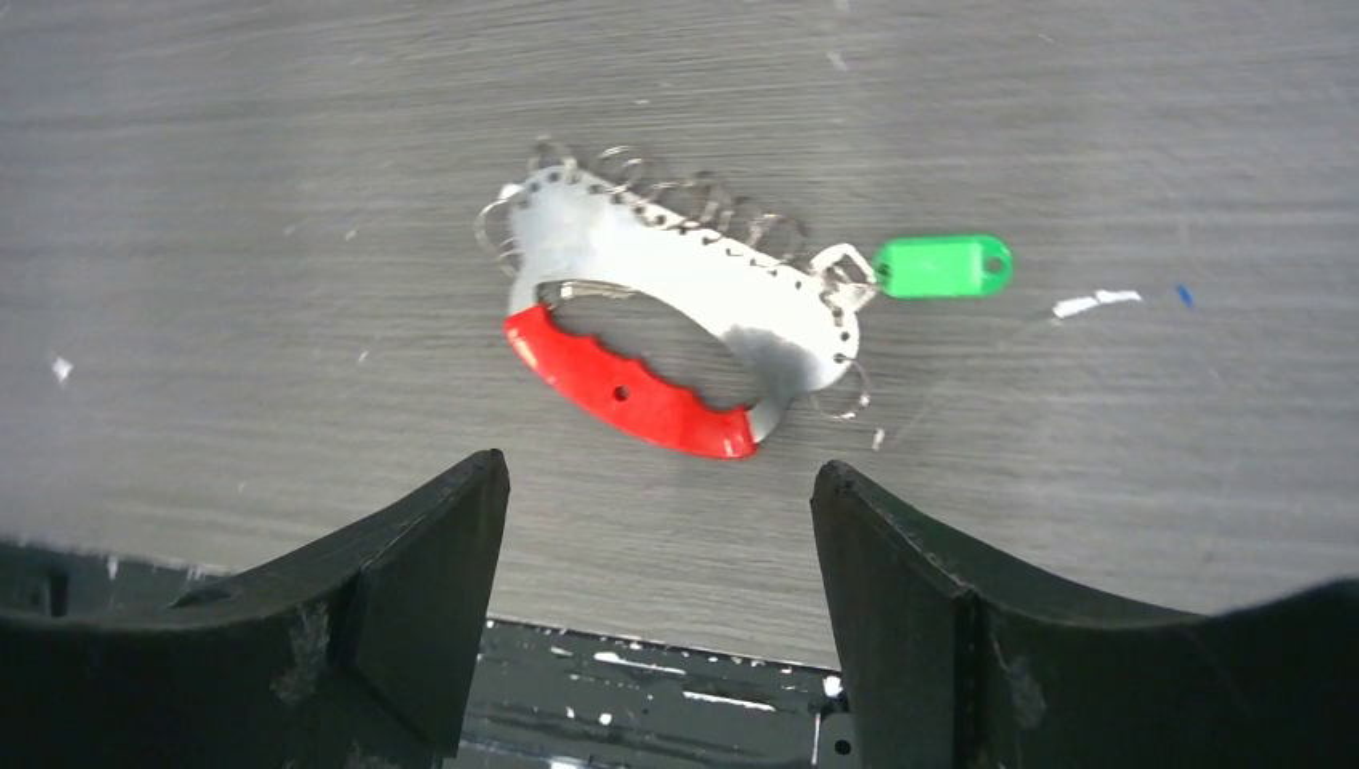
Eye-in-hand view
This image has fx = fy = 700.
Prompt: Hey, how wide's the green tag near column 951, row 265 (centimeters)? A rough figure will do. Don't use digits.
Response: Two centimetres.

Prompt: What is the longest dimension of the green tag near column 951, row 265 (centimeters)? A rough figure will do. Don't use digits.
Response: Five centimetres.

